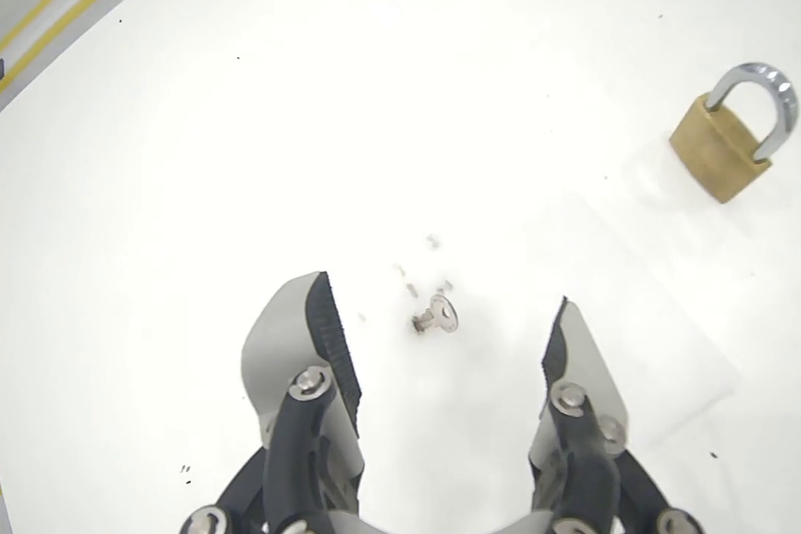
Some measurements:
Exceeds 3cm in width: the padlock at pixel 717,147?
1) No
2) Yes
2
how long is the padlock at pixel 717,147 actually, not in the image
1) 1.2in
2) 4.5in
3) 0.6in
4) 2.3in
4
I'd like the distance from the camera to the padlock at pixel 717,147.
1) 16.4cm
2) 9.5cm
1
